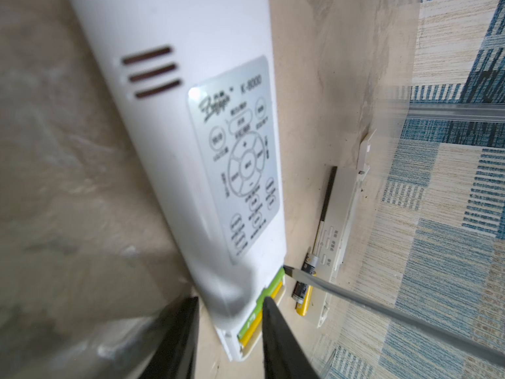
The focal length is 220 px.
sideways offset the white remote control seen at x=185, y=95 vs gripper
Roughly is fine.
Answer:
Lining my fingers up with the white remote control seen at x=185, y=95 takes a sideways move of 9 millimetres to the left.
gripper cam: up or down to line up with the white remote control seen at x=185, y=95?
Answer:
In image space, the end effector points at the white remote control seen at x=185, y=95 after moving up.
